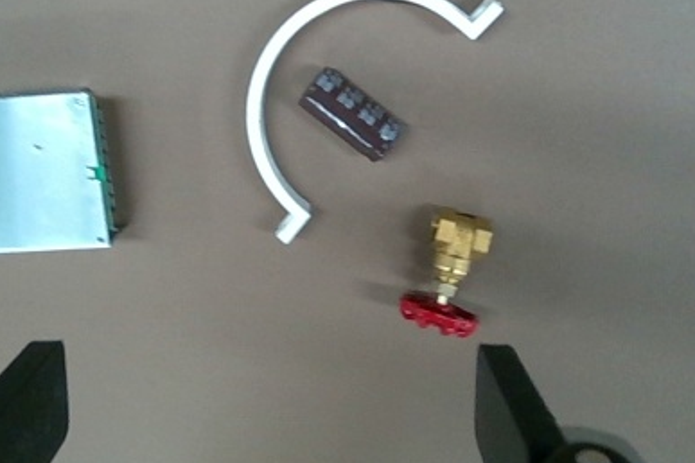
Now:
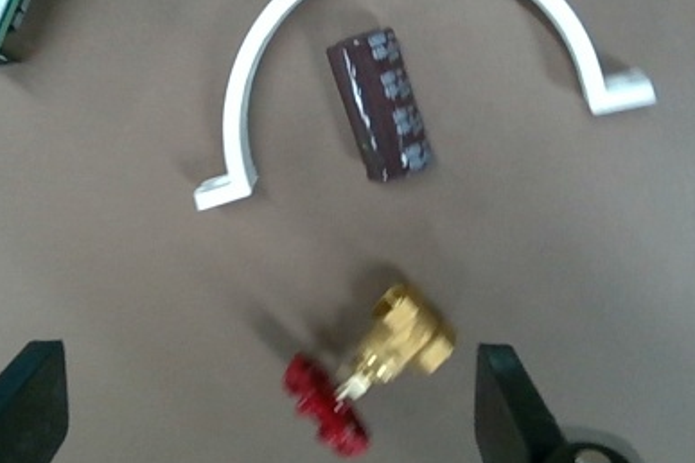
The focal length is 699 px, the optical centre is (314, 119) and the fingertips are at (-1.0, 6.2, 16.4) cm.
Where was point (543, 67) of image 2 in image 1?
[432, 28]
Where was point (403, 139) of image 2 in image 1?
[376, 126]
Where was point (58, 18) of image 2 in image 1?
[134, 185]
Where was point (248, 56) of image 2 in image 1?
[256, 135]
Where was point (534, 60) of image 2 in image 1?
[424, 28]
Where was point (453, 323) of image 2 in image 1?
[485, 217]
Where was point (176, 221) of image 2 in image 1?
[278, 260]
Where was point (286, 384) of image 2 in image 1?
[405, 317]
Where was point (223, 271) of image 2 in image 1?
[327, 273]
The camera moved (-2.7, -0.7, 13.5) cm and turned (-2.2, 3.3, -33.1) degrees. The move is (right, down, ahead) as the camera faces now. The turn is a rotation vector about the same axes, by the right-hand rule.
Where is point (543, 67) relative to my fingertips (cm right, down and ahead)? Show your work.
Match in image 1: (432, 28)
Lens distortion: small
Corrected for the turn = (432, 28) rotated by (2.2, -3.3, 33.1) degrees = (431, 71)
Shift in x = 431 − 543 = -112 px
Pixels from centre = 431 − 314 = 117 px
Depth = (focal length × move right − pixels from centre × move ahead) / shift = (699 × (-2.7) − 117 × 13.5) / (-112) = (-1887.3 − 1579.5) / (-112) = -3466.8 / (-112) = 31.0 cm
Right of the camera = (x − centre x) × depth / focal length = (543 − 314) × 31.0 / 699 = 10.2 cm
Down from the camera = (y − centre y) × depth / focal length = (67 − 119) × 31.0 / 699 = -2.3 cm
Offset = (right, down, depth) − fingertips = (10.2, -2.3, 31.0) − (-1.0, 6.2, 16.4) = (11.2, -8.5, 14.6) cm
If I closed now, would that point be between the fingertips? no
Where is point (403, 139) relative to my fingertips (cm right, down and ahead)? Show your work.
Match in image 1: (376, 126)
Lens distortion: small
Corrected for the turn = (376, 126) rotated by (2.2, -3.3, 33.1) degrees = (331, 122)
Shift in x = 331 − 403 = -72 px
Pixels from centre = 331 − 314 = 17 px
Depth = (focal length × move right − pixels from centre × move ahead) / shift = (699 × (-2.7) − 17 × 13.5) / (-72) = (-1887.3 − 229.5) / (-72) = -2116.8 / (-72) = 29.4 cm
Right of the camera = (x − centre x) × depth / focal length = (403 − 314) × 29.4 / 699 = 3.7 cm
Down from the camera = (y − centre y) × depth / focal length = (139 − 119) × 29.4 / 699 = 0.8 cm
Offset = (right, down, depth) − fingertips = (3.7, 0.8, 29.4) − (-1.0, 6.2, 16.4) = (4.7, -5.4, 13.0) cm
If I closed now, would that point be between the fingertips? no
